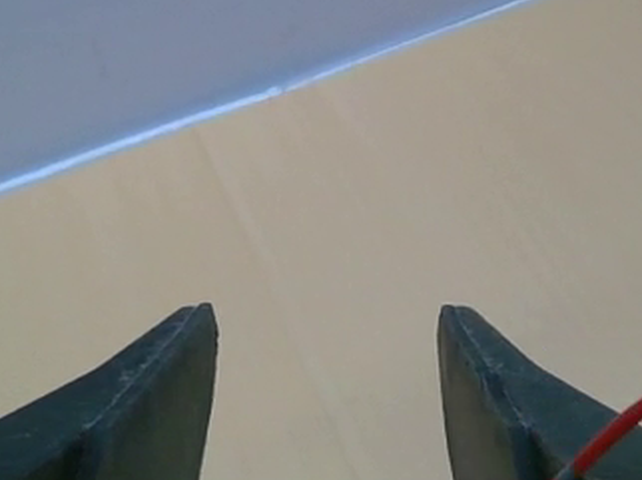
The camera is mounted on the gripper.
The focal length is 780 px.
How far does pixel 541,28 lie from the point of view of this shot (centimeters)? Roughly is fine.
About 58 cm.

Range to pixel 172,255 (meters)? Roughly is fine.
About 0.49 m.

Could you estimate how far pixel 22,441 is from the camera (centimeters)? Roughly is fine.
About 9 cm.

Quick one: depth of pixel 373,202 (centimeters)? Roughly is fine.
About 49 cm.

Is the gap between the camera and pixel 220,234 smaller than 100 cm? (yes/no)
Yes.

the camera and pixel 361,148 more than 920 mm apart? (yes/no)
No.

